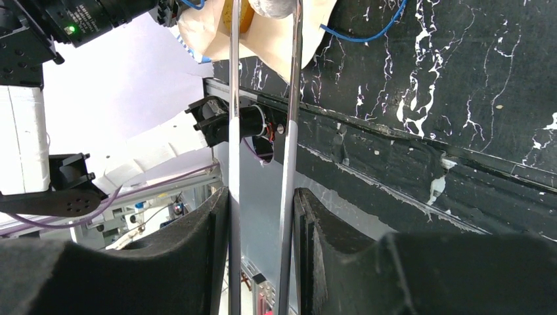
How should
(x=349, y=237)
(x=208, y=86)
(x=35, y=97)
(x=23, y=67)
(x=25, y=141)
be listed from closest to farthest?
(x=349, y=237)
(x=23, y=67)
(x=35, y=97)
(x=25, y=141)
(x=208, y=86)

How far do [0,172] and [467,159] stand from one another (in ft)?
1.844

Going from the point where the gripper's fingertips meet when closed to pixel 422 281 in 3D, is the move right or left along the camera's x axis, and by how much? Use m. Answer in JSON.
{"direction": "right", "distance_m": 0.024}

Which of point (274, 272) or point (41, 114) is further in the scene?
point (274, 272)

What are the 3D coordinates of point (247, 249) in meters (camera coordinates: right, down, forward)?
(-0.095, 0.267, 0.859)

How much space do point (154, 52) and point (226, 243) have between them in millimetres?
738

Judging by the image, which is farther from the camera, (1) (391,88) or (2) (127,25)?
(2) (127,25)

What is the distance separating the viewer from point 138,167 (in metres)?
0.485

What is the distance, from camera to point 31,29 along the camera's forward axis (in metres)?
0.276

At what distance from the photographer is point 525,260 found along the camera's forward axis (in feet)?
0.108

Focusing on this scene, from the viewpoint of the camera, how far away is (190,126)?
50.6 centimetres

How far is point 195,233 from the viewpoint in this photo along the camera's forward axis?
8.4 centimetres

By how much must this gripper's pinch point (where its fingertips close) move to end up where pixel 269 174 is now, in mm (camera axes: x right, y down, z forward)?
(-13, 15, 495)

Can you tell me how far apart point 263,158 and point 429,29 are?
42.4 centimetres

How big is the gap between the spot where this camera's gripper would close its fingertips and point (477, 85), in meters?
0.247

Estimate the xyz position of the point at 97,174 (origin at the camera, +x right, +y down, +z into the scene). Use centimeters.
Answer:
(-29.3, 2.3, 45.6)

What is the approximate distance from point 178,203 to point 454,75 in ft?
4.154

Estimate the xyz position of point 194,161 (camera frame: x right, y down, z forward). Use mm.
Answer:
(-258, 2, 874)

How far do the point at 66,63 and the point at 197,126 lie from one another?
39.0 centimetres

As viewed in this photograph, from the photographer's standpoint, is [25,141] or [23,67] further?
[25,141]

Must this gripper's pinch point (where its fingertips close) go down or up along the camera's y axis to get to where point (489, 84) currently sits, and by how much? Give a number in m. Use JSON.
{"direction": "up", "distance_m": 0.088}

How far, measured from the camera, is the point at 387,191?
37.9 cm

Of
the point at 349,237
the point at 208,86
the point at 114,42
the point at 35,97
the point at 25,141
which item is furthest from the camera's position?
the point at 208,86

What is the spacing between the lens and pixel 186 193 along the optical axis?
3.932 feet

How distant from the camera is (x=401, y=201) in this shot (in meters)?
0.366

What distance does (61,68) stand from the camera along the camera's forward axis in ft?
2.065

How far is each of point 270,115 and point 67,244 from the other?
0.557 metres
